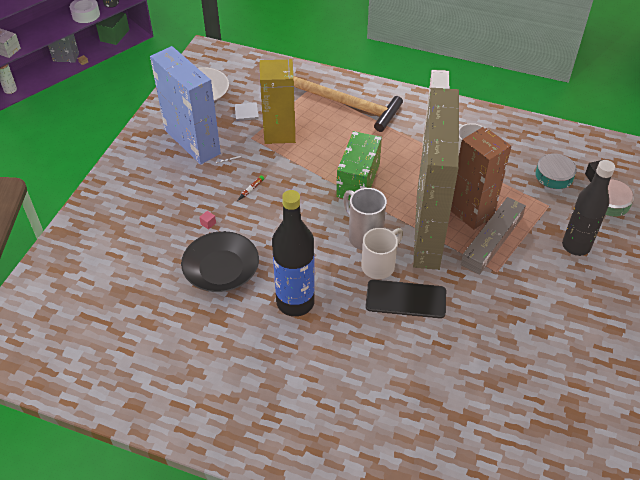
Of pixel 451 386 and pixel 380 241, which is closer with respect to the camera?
pixel 451 386

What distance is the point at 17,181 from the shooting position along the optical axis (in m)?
2.385

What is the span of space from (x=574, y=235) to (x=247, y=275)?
66.4cm

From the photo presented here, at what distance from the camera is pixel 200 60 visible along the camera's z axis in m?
2.077

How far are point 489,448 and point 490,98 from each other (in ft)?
7.222

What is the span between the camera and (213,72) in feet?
6.601

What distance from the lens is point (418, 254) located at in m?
1.605

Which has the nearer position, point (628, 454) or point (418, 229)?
point (628, 454)

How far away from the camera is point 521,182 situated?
5.889ft

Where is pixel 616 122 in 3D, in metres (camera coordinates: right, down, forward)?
(1.193, -0.473, 3.234)

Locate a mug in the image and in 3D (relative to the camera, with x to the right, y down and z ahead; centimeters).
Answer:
(364,221), at (8.9, -3.7, 160.0)

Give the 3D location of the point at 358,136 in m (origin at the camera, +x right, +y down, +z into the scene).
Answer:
(0.085, -0.228, 1.768)

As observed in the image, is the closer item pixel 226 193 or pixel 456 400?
pixel 456 400

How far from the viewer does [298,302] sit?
1.528 meters

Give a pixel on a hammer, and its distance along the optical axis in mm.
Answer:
(354,102), 1937 mm

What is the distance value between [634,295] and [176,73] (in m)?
1.042

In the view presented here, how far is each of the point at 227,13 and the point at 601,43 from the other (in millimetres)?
1693

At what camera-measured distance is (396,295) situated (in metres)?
1.585

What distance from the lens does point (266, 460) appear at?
137.2cm
